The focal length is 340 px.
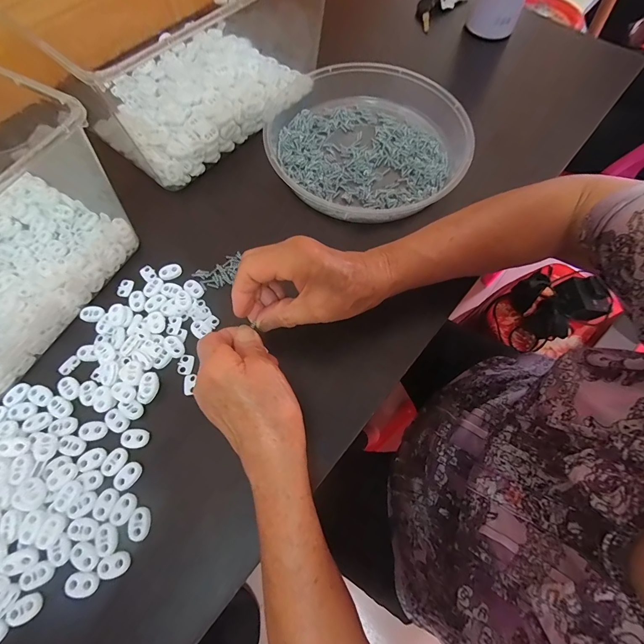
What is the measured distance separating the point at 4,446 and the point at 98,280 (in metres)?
0.159

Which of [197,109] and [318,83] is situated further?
[318,83]

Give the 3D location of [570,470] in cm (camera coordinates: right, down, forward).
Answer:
(15.7, 9.4, 21.2)

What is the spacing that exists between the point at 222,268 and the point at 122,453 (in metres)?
0.191

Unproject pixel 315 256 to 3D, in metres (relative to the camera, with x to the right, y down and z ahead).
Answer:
(-0.005, -0.046, 0.237)

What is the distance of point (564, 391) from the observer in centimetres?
25.8

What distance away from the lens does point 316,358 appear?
34.8 centimetres

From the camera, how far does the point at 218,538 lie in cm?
26.9

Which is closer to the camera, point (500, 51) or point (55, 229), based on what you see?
point (55, 229)

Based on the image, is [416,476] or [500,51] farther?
[500,51]

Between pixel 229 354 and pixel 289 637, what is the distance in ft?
0.560

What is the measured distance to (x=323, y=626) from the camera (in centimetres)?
19.8

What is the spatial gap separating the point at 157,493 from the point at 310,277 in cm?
21.6

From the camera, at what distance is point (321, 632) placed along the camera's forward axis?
7.74 inches

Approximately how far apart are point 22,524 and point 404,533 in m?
0.354

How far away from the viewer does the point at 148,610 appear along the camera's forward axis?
0.246 metres

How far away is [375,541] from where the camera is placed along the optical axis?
493 mm

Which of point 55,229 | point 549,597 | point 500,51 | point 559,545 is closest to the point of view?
point 549,597

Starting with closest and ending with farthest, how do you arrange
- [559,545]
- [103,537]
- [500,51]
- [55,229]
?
[559,545], [103,537], [55,229], [500,51]

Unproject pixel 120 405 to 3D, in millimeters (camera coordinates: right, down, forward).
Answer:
(-174, 72, 291)

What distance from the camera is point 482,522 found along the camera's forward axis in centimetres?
25.9

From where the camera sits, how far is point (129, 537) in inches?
10.07

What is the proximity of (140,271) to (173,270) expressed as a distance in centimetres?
3.6
